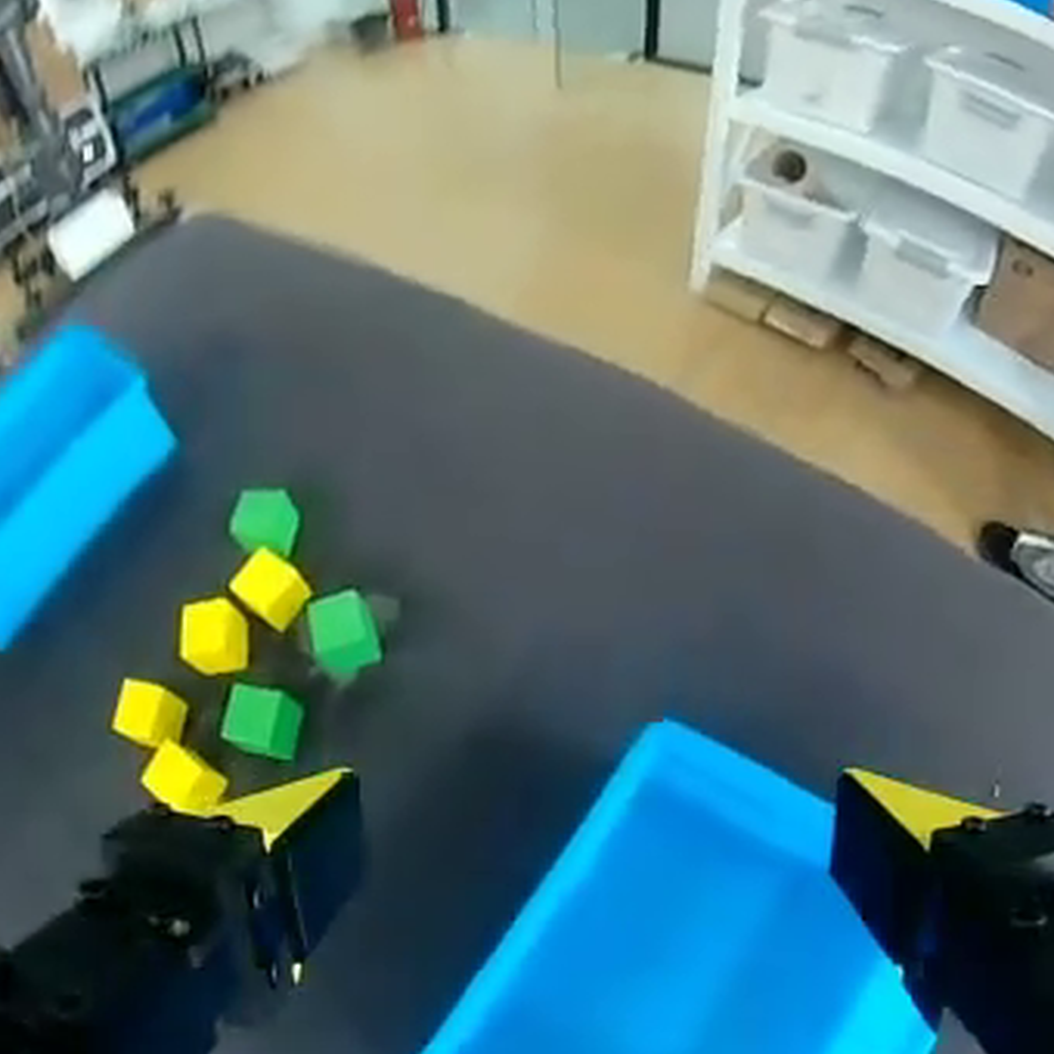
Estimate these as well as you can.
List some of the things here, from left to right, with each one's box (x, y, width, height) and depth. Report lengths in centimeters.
- yellow cube: [112, 679, 77, 68], 27.8 cm
- yellow cube: [143, 741, 83, 74], 26.0 cm
- yellow cube: [180, 598, 68, 78], 30.5 cm
- green cube: [223, 682, 81, 81], 28.1 cm
- yellow cube: [229, 549, 81, 83], 32.1 cm
- green cube: [229, 490, 72, 68], 34.4 cm
- green cube: [307, 589, 74, 90], 30.7 cm
- clear plastic storage bin: [741, 170, 115, 112], 133.6 cm
- clear plastic storage bin: [763, 0, 145, 133], 97.1 cm
- clear plastic storage bin: [856, 189, 142, 146], 118.4 cm

